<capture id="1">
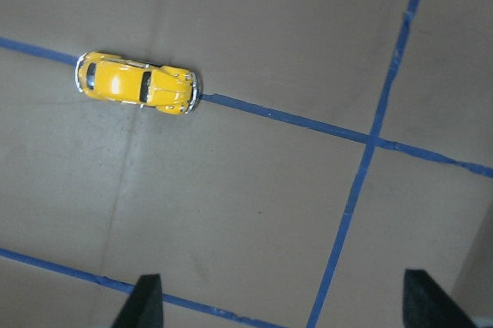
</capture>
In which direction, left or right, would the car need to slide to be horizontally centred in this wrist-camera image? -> right
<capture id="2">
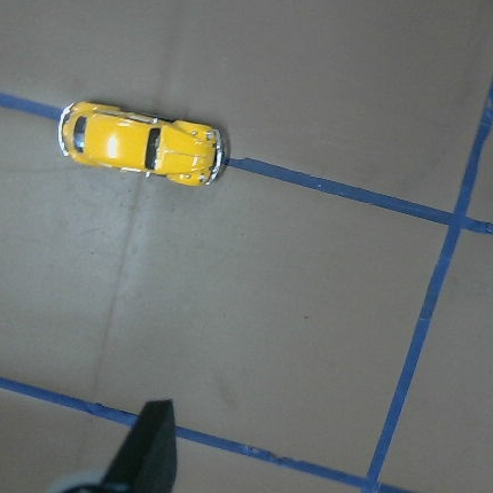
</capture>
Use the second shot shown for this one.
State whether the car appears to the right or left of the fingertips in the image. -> left
